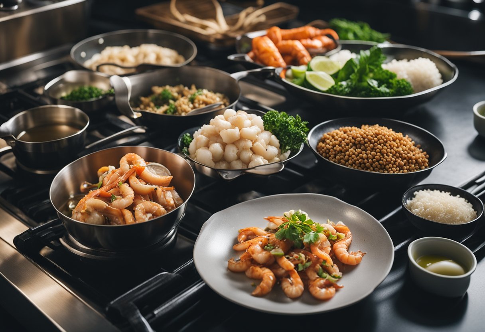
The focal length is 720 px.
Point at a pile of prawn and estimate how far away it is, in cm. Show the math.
Location: (292, 259)
Edges: (231, 258), (359, 262)
Apparent size = √((359 − 231)² + (262 − 258)²) = 128 px
Physical size ≈ 16.1 cm
Distance = focal length × physical size / apparent size = 720 × 16.1 / 128 = 90.6 cm
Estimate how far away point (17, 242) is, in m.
0.975
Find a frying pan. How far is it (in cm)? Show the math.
Location: (373, 103)
Edges: (228, 58), (457, 76)
Apparent size = √((457 − 228)² + (76 − 58)²) = 230 px
Physical size ≈ 40.3 cm
Distance = focal length × physical size / apparent size = 720 × 40.3 / 230 = 126.2 cm
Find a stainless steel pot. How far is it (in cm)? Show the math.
Location: (176, 78)
Edges: (115, 101), (271, 73)
Apparent size = √((271 − 115)² + (101 − 73)²) = 158 px
Physical size ≈ 28.7 cm
Distance = focal length × physical size / apparent size = 720 × 28.7 / 158 = 130.8 cm
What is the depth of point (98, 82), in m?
1.377
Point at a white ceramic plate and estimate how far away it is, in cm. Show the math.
Location: (318, 212)
Edges: (193, 251), (393, 251)
Apparent size = 393 − 193 = 200 px
Physical size ≈ 25.8 cm
Distance = focal length × physical size / apparent size = 720 × 25.8 / 200 = 92.9 cm
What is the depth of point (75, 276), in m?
0.939
